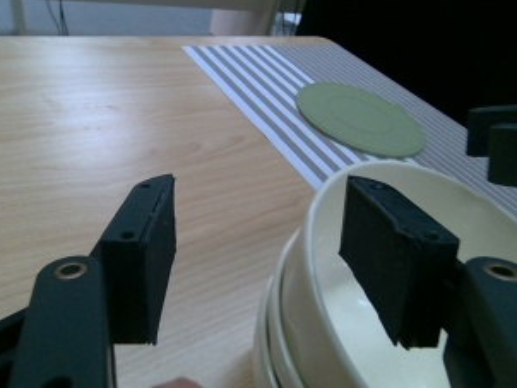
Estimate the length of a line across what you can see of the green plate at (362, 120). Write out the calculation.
True span ≈ 15.8 cm
Opposite edges: (296, 98), (423, 140)
Apparent span = √((423 - 296)² + (140 - 98)²) = 134 px
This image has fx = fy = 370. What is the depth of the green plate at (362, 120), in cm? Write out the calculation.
Distance = focal length · true span / apparent span = 370 · 15.8 / 134 = 43.6 cm
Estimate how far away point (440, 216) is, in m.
0.17
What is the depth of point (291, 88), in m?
0.48
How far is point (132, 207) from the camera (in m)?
0.09
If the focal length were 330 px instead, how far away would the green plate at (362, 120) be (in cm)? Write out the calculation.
Distance = focal length · true span / apparent span = 330 · 15.8 / 134 = 38.9 cm
